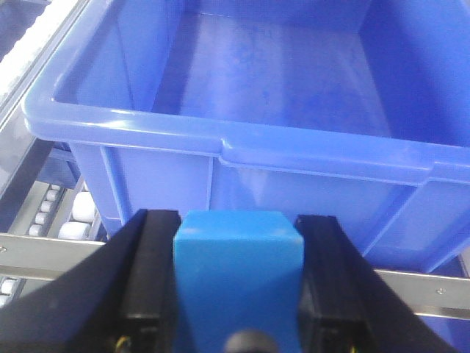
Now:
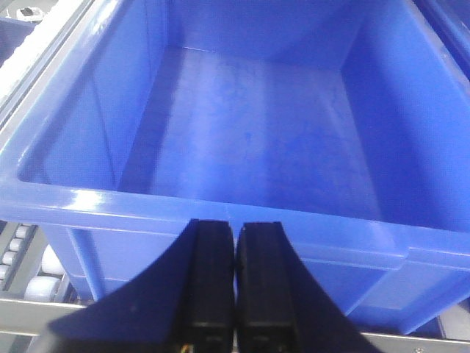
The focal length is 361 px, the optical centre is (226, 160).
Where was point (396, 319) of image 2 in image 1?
[419, 259]
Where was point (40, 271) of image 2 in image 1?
[71, 217]
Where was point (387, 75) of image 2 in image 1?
[407, 28]
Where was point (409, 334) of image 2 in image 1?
[431, 272]
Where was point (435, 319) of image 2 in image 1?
[457, 259]
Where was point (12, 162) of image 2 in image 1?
[48, 87]
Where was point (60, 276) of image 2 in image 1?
[90, 222]
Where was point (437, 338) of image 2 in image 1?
[459, 277]
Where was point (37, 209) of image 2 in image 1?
[74, 125]
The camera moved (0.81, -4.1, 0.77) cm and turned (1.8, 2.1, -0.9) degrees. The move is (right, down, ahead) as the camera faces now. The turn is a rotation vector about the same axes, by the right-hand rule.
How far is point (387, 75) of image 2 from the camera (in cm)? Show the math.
In image 1: (407, 28)
Lens distortion: small
Corrected for the turn = (407, 28) rotated by (-1.8, -2.1, 0.9) degrees = (391, 46)
Shift in y = 46 − 75 = -29 px
Pixels from centre = 46 − 160 = -114 px
Depth = (focal length × move down − pixels from centre × move ahead) / shift = (361 × (-4.1) − (-114) × 0.77) / (-29) = (-1480.1 − (-87.78)) / (-29) = -1392.32 / (-29) = 48.0 cm
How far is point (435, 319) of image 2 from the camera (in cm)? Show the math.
In image 1: (457, 259)
Lens distortion: small
Corrected for the turn = (457, 259) rotated by (-1.8, -2.1, 0.9) degrees = (439, 272)
Shift in y = 272 − 319 = -47 px
Pixels from centre = 272 − 160 = 112 px
Depth = (focal length × move down − pixels from centre × move ahead) / shift = (361 × (-4.1) − 112 × 0.77) / (-47) = (-1480.1 − 86.24) / (-47) = -1566.34 / (-47) = 33.3 cm
